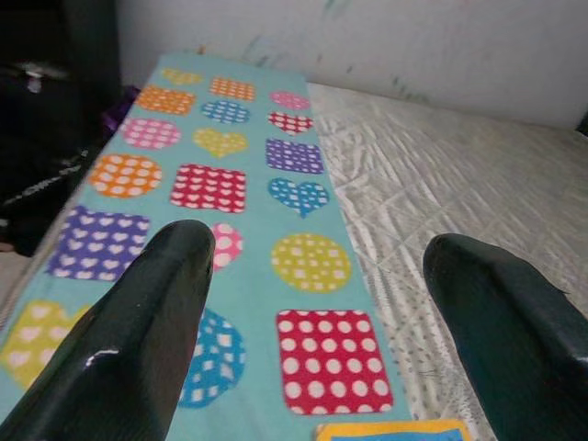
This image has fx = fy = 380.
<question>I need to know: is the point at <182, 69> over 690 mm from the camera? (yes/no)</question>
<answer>yes</answer>
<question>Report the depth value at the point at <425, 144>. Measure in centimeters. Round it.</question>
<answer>112</answer>
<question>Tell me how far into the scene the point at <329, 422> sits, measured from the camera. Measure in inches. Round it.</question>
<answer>16</answer>
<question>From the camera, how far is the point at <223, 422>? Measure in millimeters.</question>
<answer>385</answer>
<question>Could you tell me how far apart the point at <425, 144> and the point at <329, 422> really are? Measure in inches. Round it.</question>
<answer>36</answer>
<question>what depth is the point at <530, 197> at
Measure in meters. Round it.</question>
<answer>0.98</answer>
